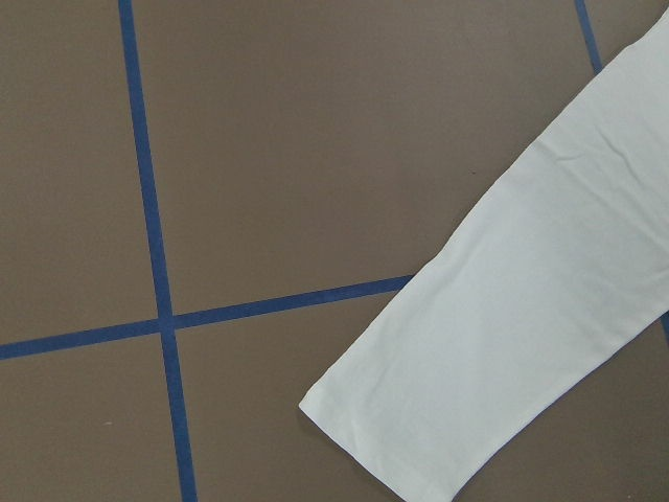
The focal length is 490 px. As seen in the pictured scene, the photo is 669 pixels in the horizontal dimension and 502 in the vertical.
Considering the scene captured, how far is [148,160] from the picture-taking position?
364mm

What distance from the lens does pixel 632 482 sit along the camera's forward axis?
1.246 feet

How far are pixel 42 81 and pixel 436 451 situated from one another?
402 millimetres

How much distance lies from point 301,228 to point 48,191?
184 mm

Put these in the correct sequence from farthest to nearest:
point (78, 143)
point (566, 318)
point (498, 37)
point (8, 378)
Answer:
point (498, 37) > point (566, 318) > point (78, 143) > point (8, 378)

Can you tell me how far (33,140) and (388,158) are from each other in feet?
0.87

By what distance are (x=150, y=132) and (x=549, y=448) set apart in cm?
39.0

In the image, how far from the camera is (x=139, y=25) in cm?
38.1

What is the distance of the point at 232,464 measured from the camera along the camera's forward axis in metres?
0.34

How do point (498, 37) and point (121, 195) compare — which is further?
point (498, 37)

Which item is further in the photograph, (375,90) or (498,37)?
(498,37)

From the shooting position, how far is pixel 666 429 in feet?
1.28

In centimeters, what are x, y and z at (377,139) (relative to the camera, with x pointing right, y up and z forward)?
(3.5, 9.3, 39.6)

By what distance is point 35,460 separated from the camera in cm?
31.9

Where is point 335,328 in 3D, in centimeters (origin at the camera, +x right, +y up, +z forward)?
(0.0, -5.6, 36.5)

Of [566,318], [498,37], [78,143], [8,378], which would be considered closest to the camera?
[8,378]

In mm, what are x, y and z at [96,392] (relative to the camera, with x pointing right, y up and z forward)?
(-163, -95, 332)

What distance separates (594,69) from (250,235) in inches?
13.61

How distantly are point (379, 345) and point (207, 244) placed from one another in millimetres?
149

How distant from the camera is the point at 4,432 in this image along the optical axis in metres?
0.32

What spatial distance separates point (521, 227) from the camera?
401 millimetres

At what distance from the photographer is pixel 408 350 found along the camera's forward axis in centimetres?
36.8

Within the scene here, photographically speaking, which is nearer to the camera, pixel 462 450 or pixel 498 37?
pixel 462 450
